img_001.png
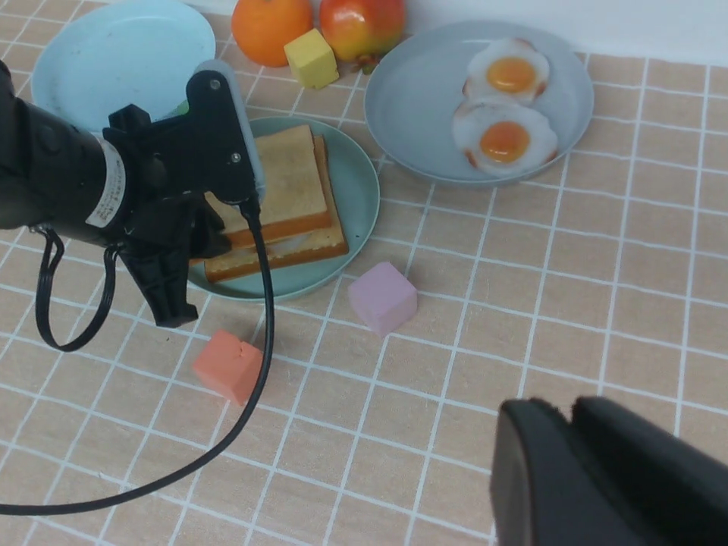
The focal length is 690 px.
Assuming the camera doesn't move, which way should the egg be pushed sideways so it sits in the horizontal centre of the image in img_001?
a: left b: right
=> a
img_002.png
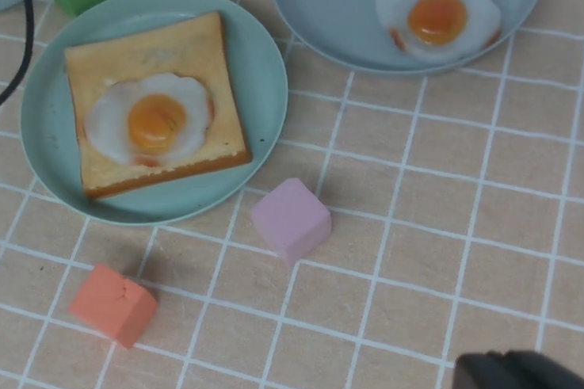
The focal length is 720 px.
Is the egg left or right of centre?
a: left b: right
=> a
